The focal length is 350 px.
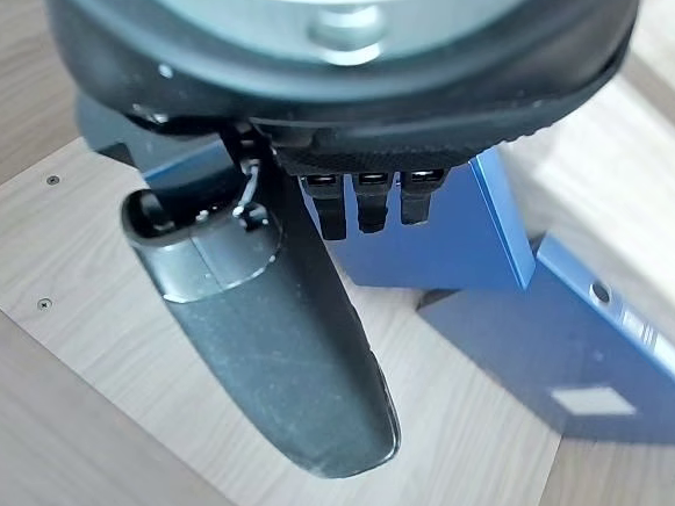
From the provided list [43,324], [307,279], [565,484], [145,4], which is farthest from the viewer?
[565,484]

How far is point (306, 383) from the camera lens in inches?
2.76

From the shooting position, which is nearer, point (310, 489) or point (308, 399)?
point (308, 399)

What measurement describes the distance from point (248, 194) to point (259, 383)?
0.123 feet

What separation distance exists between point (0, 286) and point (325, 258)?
0.43 m

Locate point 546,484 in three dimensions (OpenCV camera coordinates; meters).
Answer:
(0.283, 0.314, 0.459)

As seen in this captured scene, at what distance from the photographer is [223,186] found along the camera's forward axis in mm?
56

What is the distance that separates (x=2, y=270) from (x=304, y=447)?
427mm

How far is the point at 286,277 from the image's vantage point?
6.1cm

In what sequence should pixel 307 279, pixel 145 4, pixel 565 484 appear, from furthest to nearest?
pixel 565 484 > pixel 307 279 > pixel 145 4

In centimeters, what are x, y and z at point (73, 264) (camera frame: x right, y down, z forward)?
(-28.4, 1.2, 37.4)

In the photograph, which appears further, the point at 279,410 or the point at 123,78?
the point at 279,410

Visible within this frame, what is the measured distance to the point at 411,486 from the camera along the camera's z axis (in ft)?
1.33

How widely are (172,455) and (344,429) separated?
34.6 centimetres

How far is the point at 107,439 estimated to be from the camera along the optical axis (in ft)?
1.04

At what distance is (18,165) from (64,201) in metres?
0.06

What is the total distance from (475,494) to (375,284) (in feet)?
0.97

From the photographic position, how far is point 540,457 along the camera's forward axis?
0.47m

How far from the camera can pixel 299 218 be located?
70 mm

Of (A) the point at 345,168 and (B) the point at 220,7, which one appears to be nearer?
(B) the point at 220,7

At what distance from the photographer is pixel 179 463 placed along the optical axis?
0.34m

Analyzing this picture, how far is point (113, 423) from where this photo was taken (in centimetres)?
32.6

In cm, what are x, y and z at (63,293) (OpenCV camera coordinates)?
(-28.5, 4.2, 36.1)
